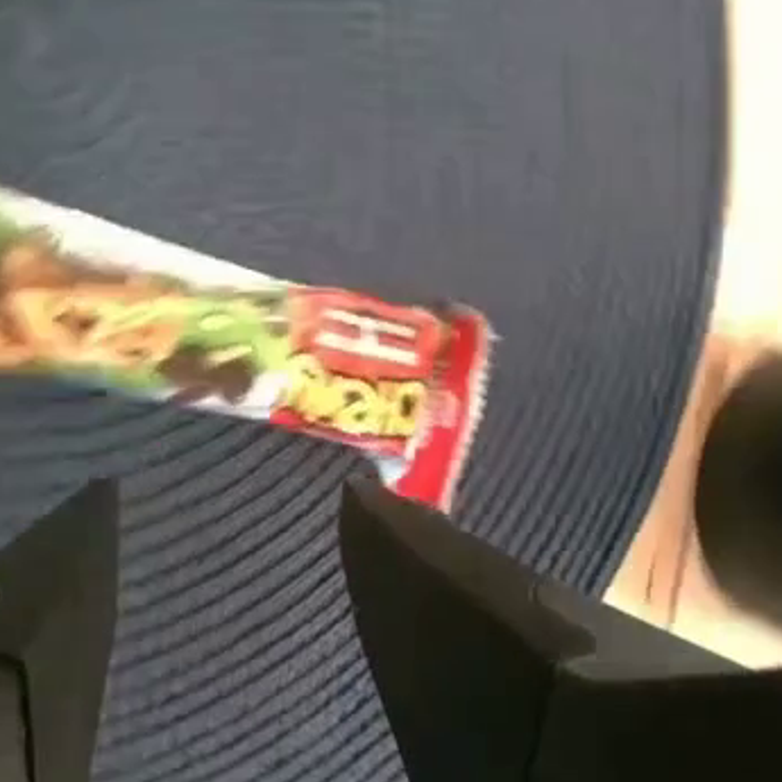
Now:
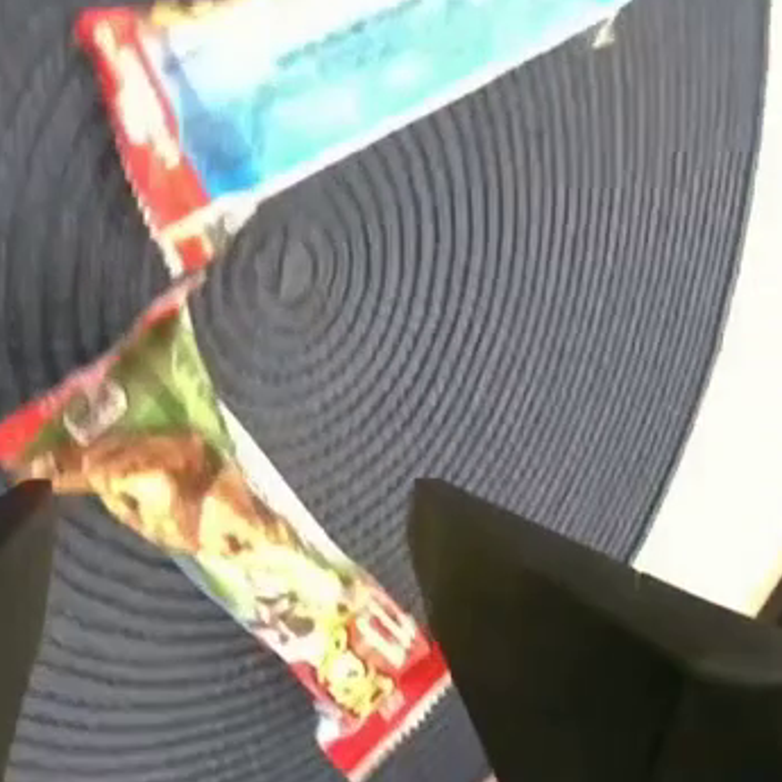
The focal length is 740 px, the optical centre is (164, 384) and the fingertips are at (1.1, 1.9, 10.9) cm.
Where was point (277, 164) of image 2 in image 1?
out of view
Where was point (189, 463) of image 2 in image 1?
out of view
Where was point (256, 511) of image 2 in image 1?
[77, 278]
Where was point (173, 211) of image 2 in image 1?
out of view
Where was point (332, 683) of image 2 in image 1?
[332, 416]
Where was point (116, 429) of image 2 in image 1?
out of view
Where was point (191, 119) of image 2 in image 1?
out of view
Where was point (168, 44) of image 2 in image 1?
out of view
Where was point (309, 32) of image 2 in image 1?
out of view
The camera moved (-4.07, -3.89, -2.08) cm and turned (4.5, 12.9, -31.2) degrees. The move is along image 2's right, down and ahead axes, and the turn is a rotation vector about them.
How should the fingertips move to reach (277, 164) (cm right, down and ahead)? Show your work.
Match in image 1: out of view, so can't triangulate
Estimated depth ~ 12.1 cm
Right of the camera = (x - centre x) * depth / focal length = (277 - 164) * 12.1 / 740 = 1.8 cm
Down from the camera = (y - centre y) * depth / focal length = (164 - 384) * 12.1 / 740 = -3.6 cm
From the fingertips = (right, down, depth) - fingertips = (1.8, -3.6, 12.1) - (1.1, 1.9, 10.9) = (0.7, -5.5, 1.2) cm
Between the fingers? no
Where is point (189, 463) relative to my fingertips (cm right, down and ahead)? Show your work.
Match in image 1: out of view, so can't triangulate
Estimated depth ~ 12.3 cm
Right of the camera = (x - centre x) * depth / focal length = (189 - 164) * 12.3 / 740 = 0.4 cm
Down from the camera = (y - centre y) * depth / focal length = (463 - 384) * 12.3 / 740 = 1.3 cm
From the fingertips = (right, down, depth) - fingertips = (0.4, 1.3, 12.3) - (1.1, 1.9, 10.9) = (-0.7, -0.6, 1.4) cm
Between the fingers? maybe
